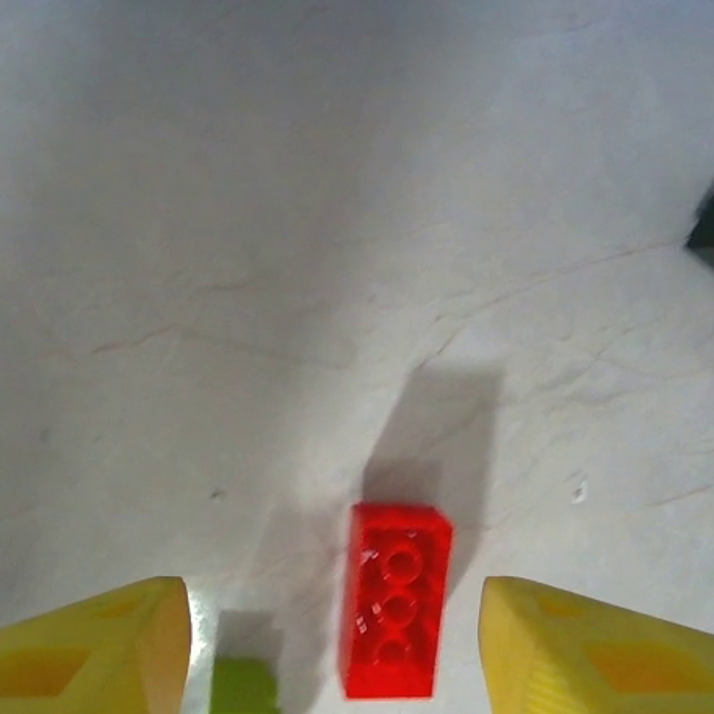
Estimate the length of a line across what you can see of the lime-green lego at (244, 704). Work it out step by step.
Actual span ≈ 2.1 cm
Endpoints: (210, 704), (274, 704)
Span in pixels = 274 − 210 = 64 px
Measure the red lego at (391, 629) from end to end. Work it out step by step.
Actual span ≈ 6.6 cm
Endpoints: (384, 698), (404, 506)
Span in pixels = √((404 − 384)² + (698 − 506)²) = 193 px
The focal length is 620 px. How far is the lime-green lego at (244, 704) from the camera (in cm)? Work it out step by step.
Depth = focal length × actual span ÷ span in pixels = 620 × 2.1 ÷ 64 = 20.3 cm
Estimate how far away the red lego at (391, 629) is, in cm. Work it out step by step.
Depth = focal length × actual span ÷ span in pixels = 620 × 6.6 ÷ 193 = 21.2 cm
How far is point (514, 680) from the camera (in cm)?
7.9
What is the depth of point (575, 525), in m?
0.237
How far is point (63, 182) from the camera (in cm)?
19.3
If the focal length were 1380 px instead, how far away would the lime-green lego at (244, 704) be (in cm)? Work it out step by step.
Depth = focal length × actual span ÷ span in pixels = 1380 × 2.1 ÷ 64 = 45.3 cm
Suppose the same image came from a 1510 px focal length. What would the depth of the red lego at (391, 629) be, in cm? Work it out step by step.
Depth = focal length × actual span ÷ span in pixels = 1510 × 6.6 ÷ 193 = 51.6 cm
